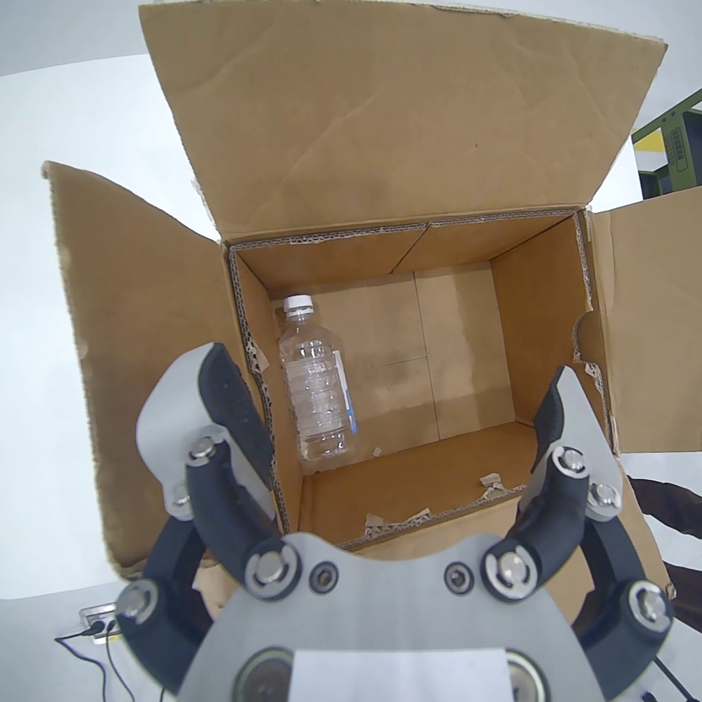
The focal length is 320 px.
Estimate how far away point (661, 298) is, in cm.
26.1
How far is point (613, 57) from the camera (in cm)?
17.9
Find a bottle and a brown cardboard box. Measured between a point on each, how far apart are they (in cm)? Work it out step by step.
Bottle: at (316, 381), depth ≈ 32.6 cm
Brown cardboard box: at (410, 167), depth ≈ 20.5 cm
Difference across the image ≈ 17.5 cm
Depth difference = 32.6 - 20.5 = 12.1 cm
Straight-line distance = √(difference across the image² + depth difference²) = √(17.5² + 12.1²) = 21.3 cm
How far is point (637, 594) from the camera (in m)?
0.064
